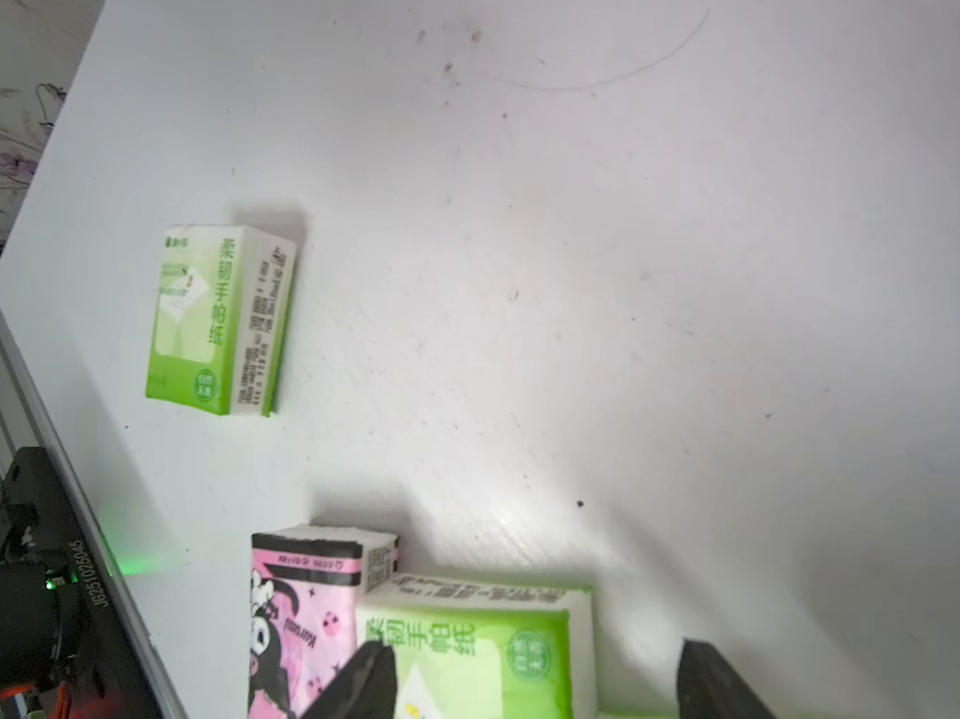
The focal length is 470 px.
Would the pink pack at (315, 567) be right of centre in a horizontally flipped copy of this image?
Yes.
Between the green tissue pack at (226, 272) and the image centre, which has the larger pixel x-coordinate, the object or the centre?
The centre.
